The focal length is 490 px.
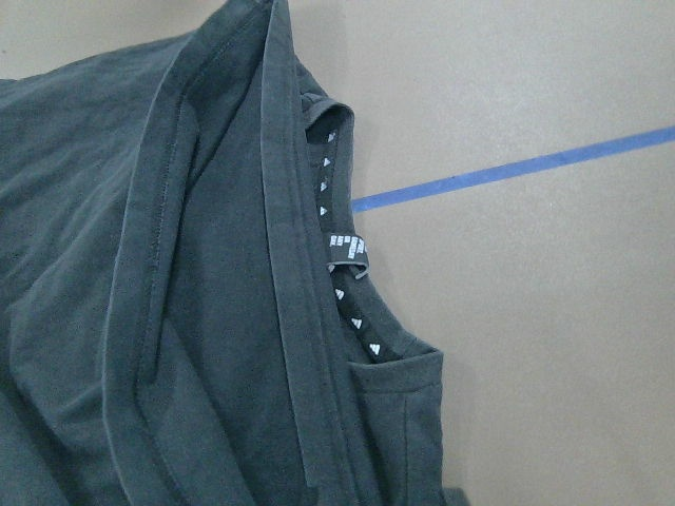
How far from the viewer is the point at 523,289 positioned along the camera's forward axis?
0.259 meters

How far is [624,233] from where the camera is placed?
0.262 metres

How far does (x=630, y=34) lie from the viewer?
0.326 m

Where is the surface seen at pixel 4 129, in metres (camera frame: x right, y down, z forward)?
(-0.280, -0.103, 0.407)

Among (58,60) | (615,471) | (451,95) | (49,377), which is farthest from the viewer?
(58,60)

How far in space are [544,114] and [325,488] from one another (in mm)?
255

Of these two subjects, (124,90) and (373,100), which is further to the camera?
(124,90)

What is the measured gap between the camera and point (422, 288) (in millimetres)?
272

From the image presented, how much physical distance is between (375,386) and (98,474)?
0.153m

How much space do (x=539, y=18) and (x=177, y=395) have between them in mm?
350

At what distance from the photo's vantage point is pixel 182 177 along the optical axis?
0.328 m

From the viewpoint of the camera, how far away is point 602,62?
320 mm

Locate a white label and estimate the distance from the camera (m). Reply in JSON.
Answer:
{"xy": [348, 253], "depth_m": 0.278}

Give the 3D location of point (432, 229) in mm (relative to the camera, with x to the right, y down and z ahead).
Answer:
(56, -13, 289)

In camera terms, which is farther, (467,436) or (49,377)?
(49,377)

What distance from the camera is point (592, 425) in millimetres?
222

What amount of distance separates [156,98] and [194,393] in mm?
204

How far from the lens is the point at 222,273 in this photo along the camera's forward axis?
0.291 meters
